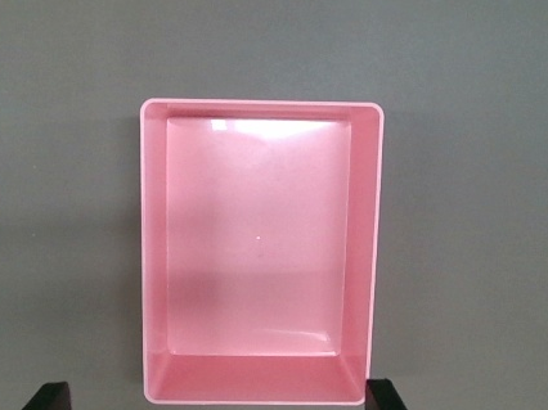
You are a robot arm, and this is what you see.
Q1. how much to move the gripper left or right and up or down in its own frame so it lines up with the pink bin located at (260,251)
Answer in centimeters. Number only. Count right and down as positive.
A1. 2.6, 4.5

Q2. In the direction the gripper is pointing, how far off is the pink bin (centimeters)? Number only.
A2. 44.4

